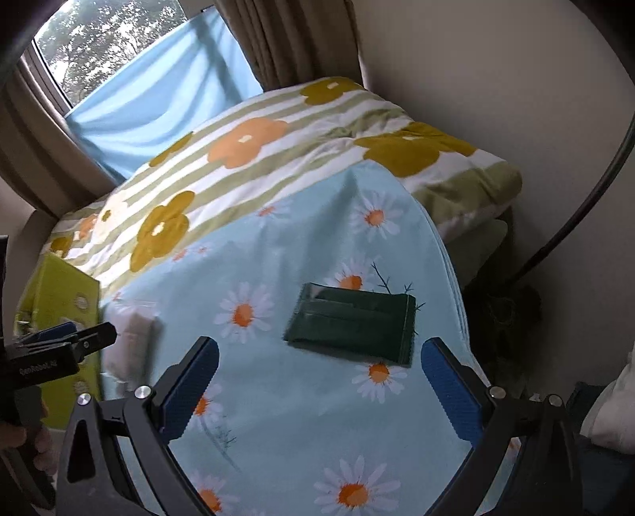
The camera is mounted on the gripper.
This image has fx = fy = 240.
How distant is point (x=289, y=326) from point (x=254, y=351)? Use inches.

1.5 in

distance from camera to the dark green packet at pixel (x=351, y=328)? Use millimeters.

176 mm

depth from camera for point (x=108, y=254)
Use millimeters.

678 mm

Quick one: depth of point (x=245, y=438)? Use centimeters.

15.8 cm

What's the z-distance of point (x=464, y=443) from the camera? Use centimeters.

11.5 cm

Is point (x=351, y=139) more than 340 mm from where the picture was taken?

yes

